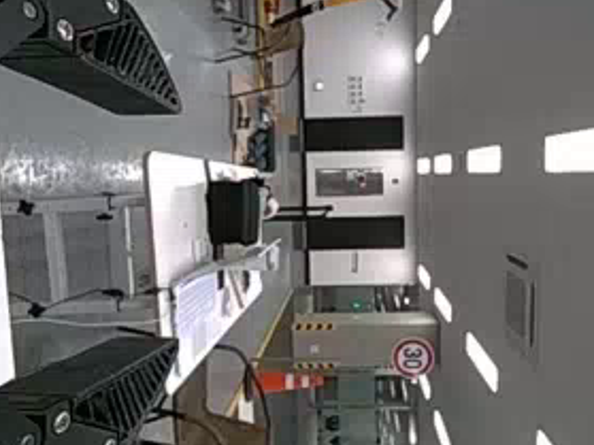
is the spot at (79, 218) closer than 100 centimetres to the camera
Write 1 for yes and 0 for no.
0
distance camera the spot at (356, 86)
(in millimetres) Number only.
7466
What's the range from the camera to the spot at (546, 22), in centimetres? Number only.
337.6
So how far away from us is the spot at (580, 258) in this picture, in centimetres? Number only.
294.5
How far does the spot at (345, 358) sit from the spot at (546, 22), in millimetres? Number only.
5646
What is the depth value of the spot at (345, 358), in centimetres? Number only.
743.2
